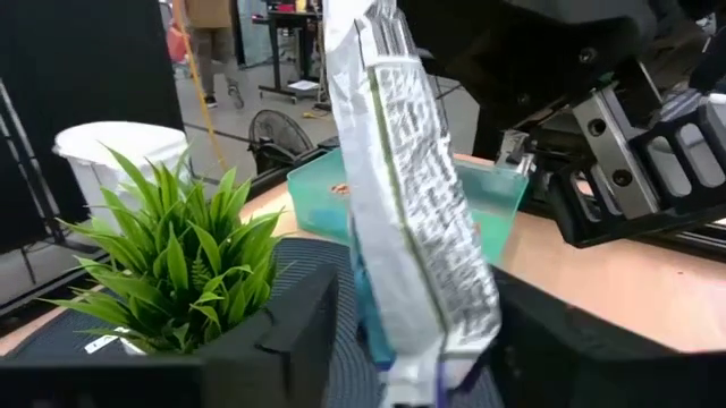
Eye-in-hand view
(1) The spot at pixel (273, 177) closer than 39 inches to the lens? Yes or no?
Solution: yes
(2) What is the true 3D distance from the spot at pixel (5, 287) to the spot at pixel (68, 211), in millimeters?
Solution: 469 millimeters
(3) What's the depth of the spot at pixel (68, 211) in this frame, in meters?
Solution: 1.859 meters
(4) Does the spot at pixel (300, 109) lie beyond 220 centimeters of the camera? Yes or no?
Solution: yes
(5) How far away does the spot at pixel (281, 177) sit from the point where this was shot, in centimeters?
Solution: 59.0 centimeters
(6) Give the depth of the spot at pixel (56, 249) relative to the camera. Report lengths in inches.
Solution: 68.9 inches
